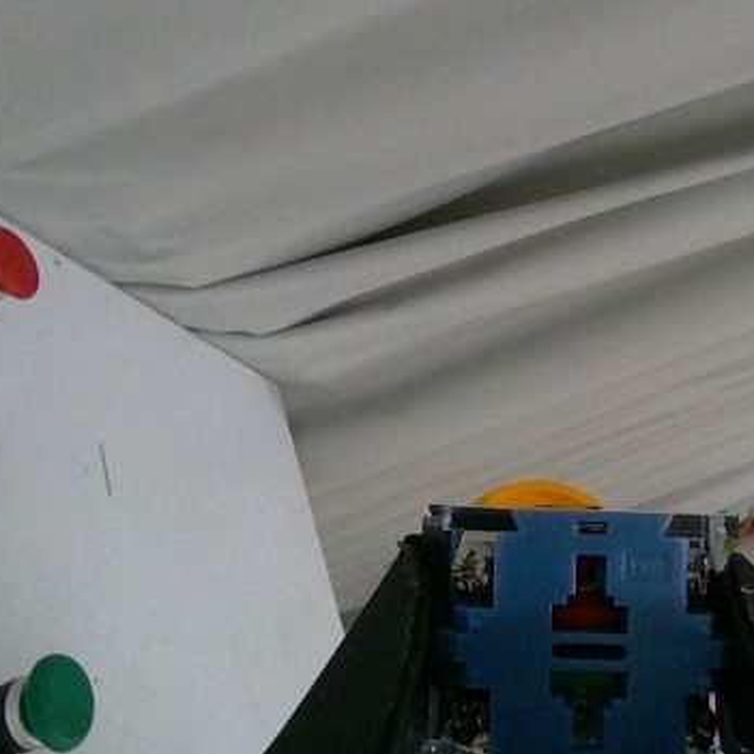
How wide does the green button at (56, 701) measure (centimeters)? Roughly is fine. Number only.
3

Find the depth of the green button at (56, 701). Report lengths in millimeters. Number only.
342

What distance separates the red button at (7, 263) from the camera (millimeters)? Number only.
413

